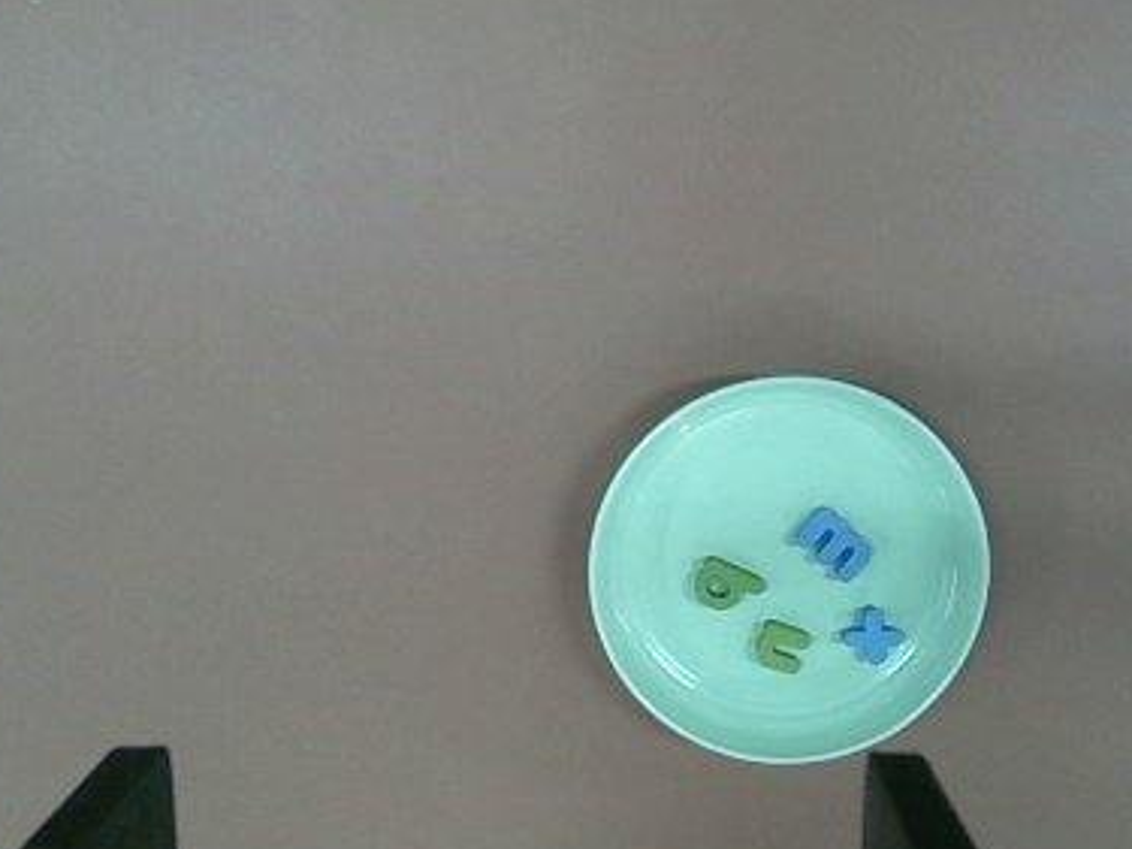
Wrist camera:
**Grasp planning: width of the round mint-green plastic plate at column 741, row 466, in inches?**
7.8 inches

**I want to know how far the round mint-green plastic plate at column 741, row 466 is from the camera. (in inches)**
23.7 inches

